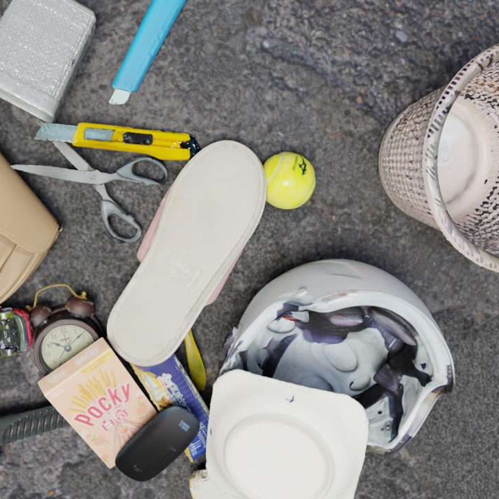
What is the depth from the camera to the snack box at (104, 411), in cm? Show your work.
Edges: (47, 374), (114, 466)
Actual span across the line of sight ≈ 12.8 cm
Apparent span = √((114 - 47)² + (466 - 374)²) = 114 px
Focal length ≈ 640 px
Depth = focal length · actual span / apparent span = 640 · 12.8 / 114 = 71.9 cm
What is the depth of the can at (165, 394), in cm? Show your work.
Edges: (134, 365), (192, 461)
Actual span across the line of sight ≈ 13.1 cm
Apparent span = √((192 - 134)² + (461 - 365)²) = 112 px
Depth = focal length · actual span / apparent span = 640 · 13.1 / 112 = 74.9 cm
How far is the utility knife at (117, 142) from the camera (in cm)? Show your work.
Edges: (37, 131), (200, 149)
Actual span across the line of sight ≈ 17.7 cm
Apparent span = √((200 - 37)² + (149 - 131)²) = 164 px
Depth = focal length · actual span / apparent span = 640 · 17.7 / 164 = 69.1 cm
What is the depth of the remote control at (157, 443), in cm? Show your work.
Edges: (126, 476), (190, 412)
Actual span across the line of sight ≈ 10.0 cm
Apparent span = √((190 - 126)² + (476 - 412)²) = 91 px
Depth = focal length · actual span / apparent span = 640 · 10.0 / 91 = 70.3 cm
